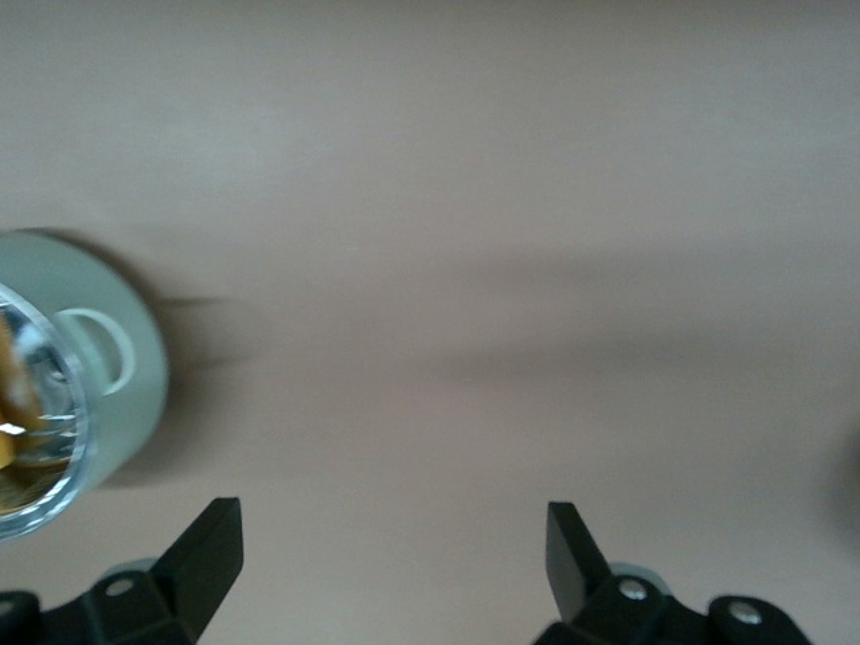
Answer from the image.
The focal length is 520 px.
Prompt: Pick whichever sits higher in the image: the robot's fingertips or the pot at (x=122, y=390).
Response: the pot at (x=122, y=390)

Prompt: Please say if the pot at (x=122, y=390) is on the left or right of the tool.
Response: left

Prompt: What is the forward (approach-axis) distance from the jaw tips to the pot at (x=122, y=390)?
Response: 25.5 cm

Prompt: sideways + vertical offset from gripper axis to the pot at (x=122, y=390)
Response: 23.8 cm left and 2.3 cm down

